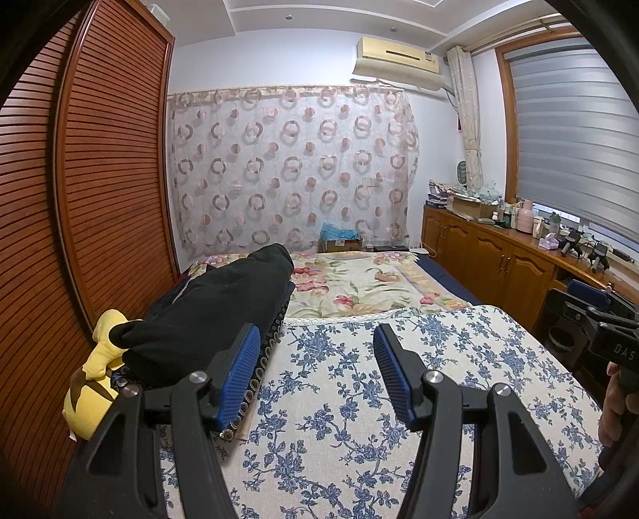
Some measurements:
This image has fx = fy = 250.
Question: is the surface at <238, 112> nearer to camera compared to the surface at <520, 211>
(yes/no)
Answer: No

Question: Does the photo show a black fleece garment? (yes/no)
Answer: Yes

